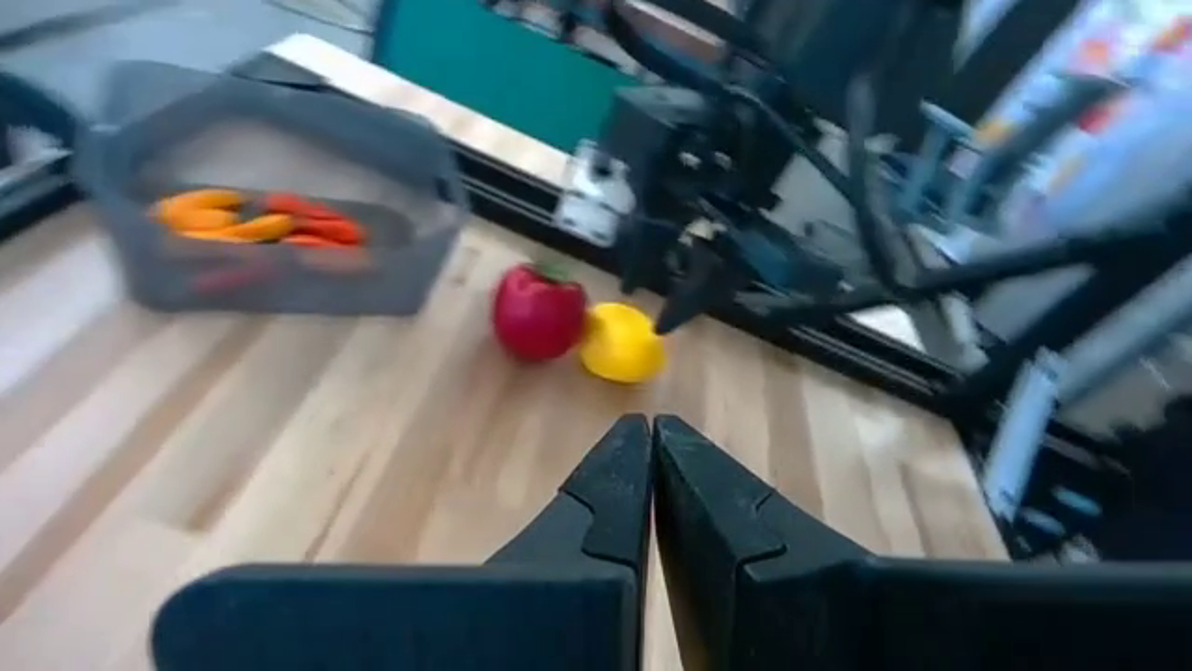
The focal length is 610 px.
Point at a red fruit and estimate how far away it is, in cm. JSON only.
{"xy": [541, 301], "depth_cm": 39.2}
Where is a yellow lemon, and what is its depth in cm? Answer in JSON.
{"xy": [623, 355], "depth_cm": 42.7}
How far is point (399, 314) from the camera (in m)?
0.409
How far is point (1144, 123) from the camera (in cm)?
240.1
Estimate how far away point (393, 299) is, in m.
0.396
